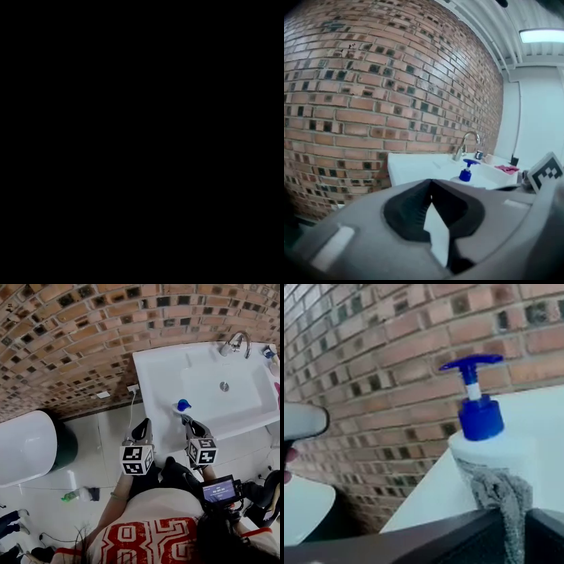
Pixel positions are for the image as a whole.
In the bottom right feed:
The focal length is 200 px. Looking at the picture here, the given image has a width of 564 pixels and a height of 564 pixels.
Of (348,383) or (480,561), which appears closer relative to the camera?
(480,561)

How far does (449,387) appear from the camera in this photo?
0.53m

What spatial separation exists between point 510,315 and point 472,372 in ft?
1.15

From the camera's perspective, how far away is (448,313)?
1.488ft

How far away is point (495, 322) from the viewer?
1.320 feet

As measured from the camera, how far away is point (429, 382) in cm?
55.8

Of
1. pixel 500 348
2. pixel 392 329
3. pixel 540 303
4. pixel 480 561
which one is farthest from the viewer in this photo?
pixel 392 329

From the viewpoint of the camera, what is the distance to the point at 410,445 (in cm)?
69.3

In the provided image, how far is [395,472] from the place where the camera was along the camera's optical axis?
795mm

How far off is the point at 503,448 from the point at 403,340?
1.645 feet

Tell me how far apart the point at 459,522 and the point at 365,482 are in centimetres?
90.4

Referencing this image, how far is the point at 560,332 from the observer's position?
13.05 inches

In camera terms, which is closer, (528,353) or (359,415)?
(528,353)

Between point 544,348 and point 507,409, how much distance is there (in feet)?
0.53

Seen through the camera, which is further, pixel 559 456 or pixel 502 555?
pixel 559 456

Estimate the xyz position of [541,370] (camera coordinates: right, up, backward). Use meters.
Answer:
(0.248, 0.121, -0.386)

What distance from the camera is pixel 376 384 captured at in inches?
26.11

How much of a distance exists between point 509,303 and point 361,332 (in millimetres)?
435

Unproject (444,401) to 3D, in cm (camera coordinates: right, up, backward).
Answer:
(5.2, 6.1, -55.7)

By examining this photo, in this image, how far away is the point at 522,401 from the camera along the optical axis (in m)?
0.42

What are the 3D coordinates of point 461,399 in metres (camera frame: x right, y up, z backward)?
(0.094, 0.062, -0.526)

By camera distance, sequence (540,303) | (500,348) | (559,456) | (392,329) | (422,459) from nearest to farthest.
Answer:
1. (559,456)
2. (540,303)
3. (500,348)
4. (392,329)
5. (422,459)

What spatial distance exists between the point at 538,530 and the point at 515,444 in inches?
2.13
